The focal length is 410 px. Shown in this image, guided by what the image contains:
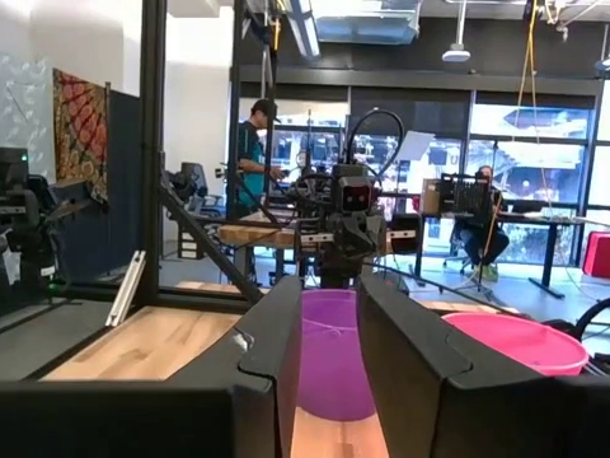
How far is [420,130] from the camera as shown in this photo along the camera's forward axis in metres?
4.792

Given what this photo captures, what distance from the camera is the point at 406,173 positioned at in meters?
4.839

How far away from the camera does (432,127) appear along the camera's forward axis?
15.647ft

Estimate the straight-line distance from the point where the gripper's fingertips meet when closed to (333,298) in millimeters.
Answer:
467

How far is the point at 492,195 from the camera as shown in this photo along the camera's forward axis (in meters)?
3.993

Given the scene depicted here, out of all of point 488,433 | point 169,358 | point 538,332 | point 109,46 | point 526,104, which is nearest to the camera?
point 488,433

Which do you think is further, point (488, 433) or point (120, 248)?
point (120, 248)

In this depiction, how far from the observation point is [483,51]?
459.4cm

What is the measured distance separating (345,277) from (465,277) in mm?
3857

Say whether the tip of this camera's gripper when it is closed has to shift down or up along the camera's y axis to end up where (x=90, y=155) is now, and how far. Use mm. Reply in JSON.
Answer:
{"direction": "up", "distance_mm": 638}

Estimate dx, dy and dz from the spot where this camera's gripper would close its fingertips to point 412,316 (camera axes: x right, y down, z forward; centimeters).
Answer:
(1.2, -0.1, -2.9)

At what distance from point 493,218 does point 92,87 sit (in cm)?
380.2

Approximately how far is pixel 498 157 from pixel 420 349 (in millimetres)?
5216

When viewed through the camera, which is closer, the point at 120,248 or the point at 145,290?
the point at 145,290

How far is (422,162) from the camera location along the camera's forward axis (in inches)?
189.95

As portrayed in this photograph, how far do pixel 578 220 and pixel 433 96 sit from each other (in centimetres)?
199.7

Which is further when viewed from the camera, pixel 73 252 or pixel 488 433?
pixel 73 252

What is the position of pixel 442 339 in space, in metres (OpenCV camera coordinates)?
(0.024, 0.019, 0.071)

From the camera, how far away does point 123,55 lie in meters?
3.829

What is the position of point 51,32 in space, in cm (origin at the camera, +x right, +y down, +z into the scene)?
(-228.6, -177.2, 363.9)

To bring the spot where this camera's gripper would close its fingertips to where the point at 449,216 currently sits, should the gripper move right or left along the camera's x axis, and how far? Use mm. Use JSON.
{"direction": "right", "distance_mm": 1400}

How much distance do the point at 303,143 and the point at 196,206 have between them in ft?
9.662

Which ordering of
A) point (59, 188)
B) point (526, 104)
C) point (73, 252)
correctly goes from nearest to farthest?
point (59, 188) < point (73, 252) < point (526, 104)

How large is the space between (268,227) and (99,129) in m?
2.474

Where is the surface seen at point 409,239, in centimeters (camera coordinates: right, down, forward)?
(15.7, 1.6, 62.2)

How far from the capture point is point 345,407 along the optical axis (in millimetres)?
459

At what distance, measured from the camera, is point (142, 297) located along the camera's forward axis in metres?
0.785
